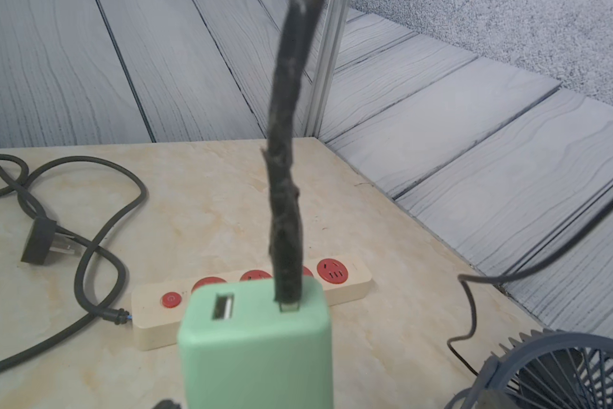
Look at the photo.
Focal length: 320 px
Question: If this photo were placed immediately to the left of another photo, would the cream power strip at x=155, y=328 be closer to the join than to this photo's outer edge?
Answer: No.

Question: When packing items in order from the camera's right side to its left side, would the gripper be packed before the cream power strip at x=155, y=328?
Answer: Yes.

